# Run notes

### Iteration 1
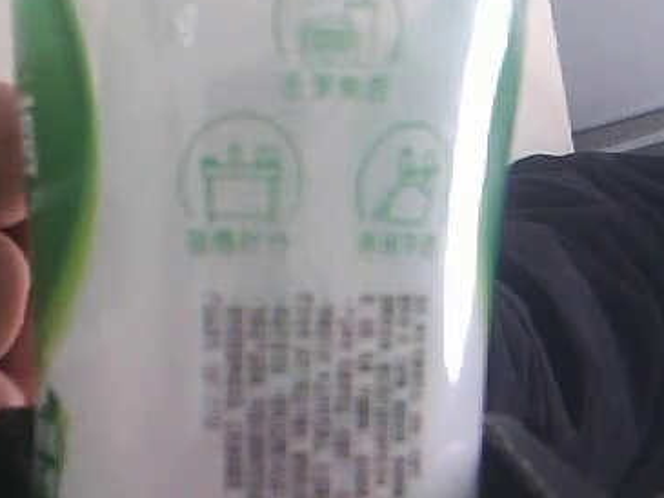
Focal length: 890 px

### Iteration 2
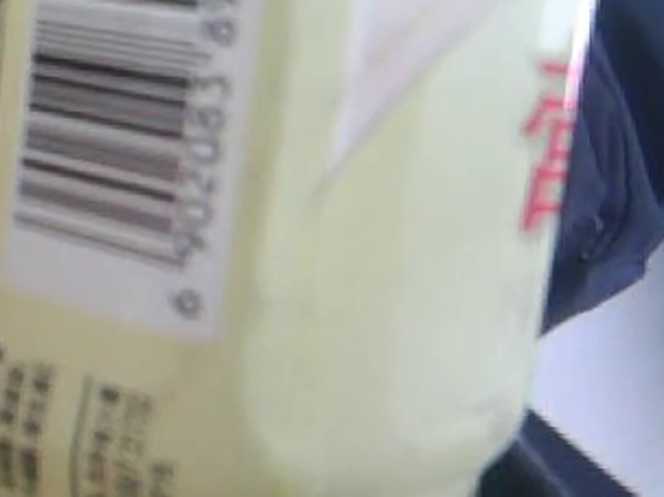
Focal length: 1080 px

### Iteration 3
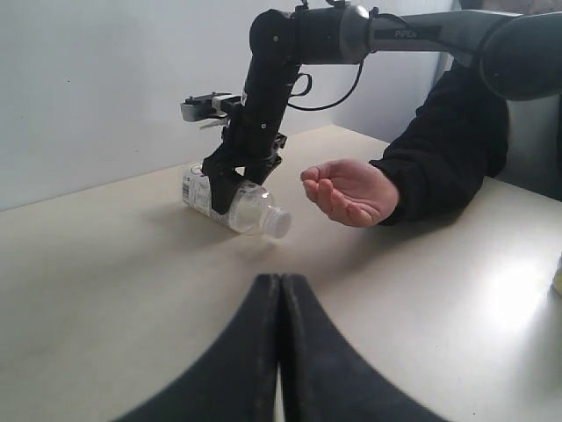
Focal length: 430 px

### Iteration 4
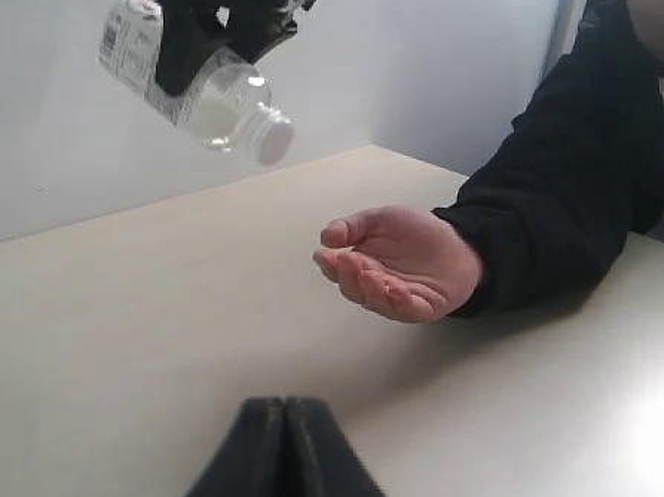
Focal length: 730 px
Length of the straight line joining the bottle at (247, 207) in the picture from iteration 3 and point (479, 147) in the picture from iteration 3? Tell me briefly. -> 47.5 cm or so.
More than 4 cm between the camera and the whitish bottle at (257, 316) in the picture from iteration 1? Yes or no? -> Yes
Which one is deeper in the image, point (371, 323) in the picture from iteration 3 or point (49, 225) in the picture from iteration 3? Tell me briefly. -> I'd go with point (49, 225) in the picture from iteration 3.
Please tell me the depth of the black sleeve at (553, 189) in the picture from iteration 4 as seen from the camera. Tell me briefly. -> About 73.2 cm.
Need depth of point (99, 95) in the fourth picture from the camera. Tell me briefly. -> Point (99, 95) in the fourth picture sits about 70.8 cm away.
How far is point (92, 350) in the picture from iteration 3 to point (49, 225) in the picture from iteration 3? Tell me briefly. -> It's about 24.4 cm.
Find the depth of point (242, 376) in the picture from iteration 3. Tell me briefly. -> 7.0 cm from the camera.
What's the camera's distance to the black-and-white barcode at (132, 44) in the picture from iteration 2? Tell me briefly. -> Roughly 7.5 cm.
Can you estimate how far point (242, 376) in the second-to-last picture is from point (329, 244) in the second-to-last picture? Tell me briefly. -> Roughly 52.2 cm in a straight line.
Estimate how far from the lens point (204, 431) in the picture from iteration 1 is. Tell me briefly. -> Somewhere near 8.5 cm.
